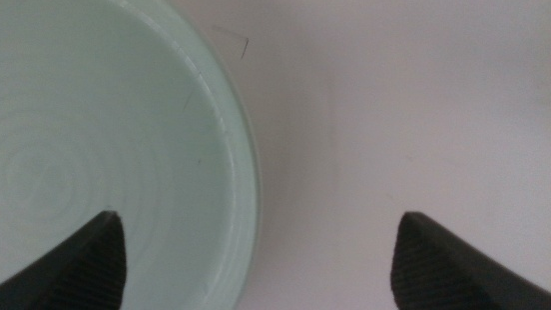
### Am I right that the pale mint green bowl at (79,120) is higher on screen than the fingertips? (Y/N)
Y

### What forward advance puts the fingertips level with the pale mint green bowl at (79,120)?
around 2.8 in

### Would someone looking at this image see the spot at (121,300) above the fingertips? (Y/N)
N

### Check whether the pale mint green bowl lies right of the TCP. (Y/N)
N

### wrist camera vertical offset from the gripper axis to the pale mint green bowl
up 0.4 in

